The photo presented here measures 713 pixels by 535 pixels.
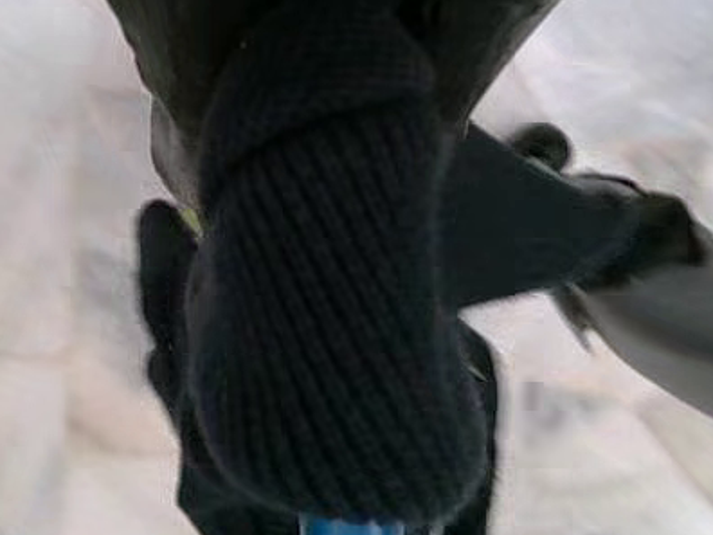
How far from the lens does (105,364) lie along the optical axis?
0.781 metres

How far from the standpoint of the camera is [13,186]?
69.6cm

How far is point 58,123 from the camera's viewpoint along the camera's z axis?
2.249ft

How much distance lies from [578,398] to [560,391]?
2.7 cm

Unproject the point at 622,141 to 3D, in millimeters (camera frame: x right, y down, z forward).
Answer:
(274, -132, 765)

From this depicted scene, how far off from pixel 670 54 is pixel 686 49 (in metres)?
0.017

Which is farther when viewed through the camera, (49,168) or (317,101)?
(49,168)

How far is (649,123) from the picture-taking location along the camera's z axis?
0.762m

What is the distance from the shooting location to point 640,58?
2.408 ft

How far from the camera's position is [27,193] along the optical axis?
2.301 ft

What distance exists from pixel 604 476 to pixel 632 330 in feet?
2.188

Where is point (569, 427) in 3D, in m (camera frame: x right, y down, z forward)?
(0.258, 0.193, 0.916)

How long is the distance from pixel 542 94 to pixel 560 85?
2.0 cm

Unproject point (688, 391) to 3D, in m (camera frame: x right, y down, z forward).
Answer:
(0.144, 0.053, 0.330)

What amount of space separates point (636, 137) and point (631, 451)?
406mm

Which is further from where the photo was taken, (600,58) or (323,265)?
(600,58)

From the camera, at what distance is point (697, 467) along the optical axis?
3.173ft

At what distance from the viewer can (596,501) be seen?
96.3 cm

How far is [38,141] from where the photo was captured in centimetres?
68.7

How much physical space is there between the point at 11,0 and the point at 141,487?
555mm
